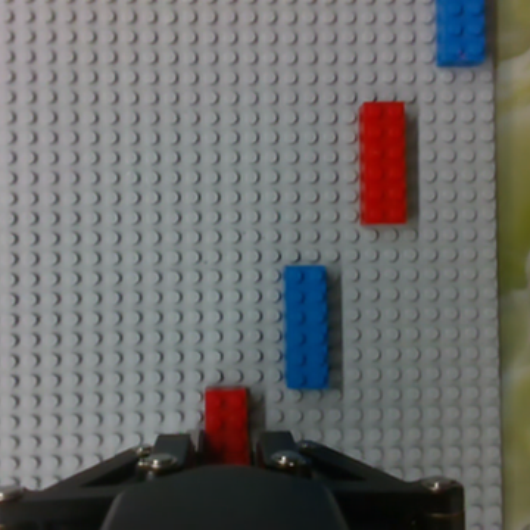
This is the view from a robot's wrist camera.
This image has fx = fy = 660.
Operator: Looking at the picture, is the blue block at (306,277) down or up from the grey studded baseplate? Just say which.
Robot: down
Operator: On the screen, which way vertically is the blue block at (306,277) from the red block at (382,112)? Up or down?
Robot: down
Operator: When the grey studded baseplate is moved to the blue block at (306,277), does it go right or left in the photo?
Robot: right
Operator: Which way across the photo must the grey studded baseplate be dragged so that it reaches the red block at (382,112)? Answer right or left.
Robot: right
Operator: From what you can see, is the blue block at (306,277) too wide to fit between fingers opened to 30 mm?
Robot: No.
